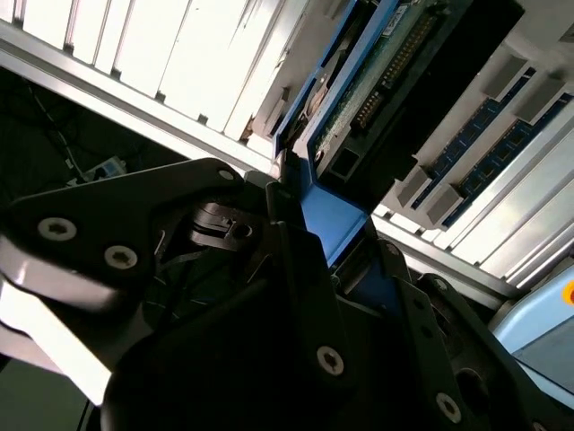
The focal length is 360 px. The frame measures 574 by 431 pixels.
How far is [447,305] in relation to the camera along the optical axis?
113mm

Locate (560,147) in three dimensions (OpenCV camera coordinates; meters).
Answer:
(0.245, -0.059, 0.313)

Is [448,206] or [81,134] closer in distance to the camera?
[448,206]

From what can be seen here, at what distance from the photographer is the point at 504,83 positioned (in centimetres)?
26.5

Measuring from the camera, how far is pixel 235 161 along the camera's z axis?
0.33 meters

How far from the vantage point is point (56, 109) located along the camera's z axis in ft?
3.71

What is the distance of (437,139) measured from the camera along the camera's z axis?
0.31 meters

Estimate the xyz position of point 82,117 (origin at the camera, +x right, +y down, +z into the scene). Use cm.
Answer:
(-66.4, -31.5, 114.5)

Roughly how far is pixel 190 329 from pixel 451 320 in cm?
8.2

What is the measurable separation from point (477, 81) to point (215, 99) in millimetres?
215

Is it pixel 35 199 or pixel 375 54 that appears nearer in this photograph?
pixel 35 199

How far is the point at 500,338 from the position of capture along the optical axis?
385 mm

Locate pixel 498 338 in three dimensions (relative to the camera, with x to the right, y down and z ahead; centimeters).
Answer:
(23.3, 13.6, 38.5)

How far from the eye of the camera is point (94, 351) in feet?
0.20

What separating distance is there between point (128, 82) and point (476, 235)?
0.36 metres

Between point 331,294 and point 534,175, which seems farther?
point 534,175

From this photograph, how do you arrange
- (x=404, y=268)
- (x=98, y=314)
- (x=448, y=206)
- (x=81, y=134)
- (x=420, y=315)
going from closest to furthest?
(x=98, y=314) → (x=420, y=315) → (x=404, y=268) → (x=448, y=206) → (x=81, y=134)

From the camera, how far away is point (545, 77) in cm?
27.4

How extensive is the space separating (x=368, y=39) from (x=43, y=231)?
0.14 metres

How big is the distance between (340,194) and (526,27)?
0.24m

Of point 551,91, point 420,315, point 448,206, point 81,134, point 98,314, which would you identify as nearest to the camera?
point 98,314

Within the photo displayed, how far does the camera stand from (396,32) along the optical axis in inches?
4.91

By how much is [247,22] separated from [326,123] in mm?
168
